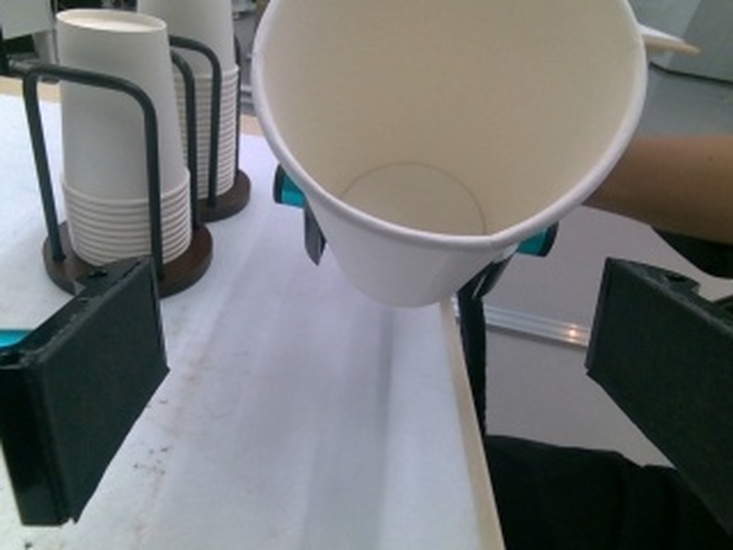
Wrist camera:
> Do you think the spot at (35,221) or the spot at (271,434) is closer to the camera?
spot at (271,434)
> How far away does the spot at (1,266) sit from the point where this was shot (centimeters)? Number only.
29.5
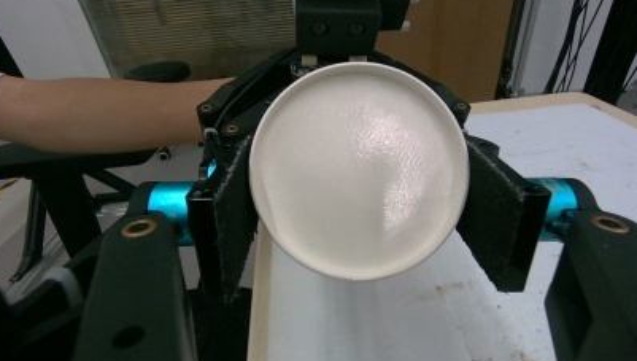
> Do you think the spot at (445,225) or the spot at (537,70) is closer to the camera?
spot at (445,225)
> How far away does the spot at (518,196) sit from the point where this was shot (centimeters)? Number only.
7.4
